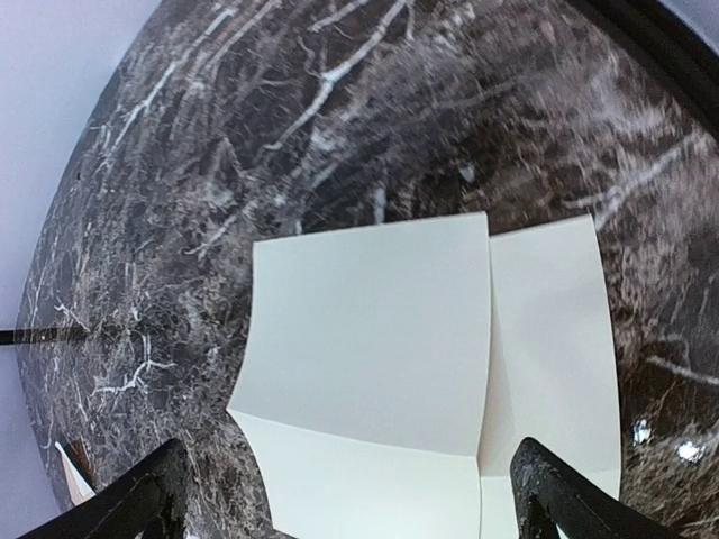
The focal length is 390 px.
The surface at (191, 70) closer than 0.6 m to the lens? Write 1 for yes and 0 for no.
1
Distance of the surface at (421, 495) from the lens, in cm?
16.7 cm
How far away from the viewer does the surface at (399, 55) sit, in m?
0.185 m
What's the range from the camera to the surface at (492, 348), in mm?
156 mm
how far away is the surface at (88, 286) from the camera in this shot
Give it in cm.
38.4 cm
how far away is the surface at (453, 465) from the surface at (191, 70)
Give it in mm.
348 mm
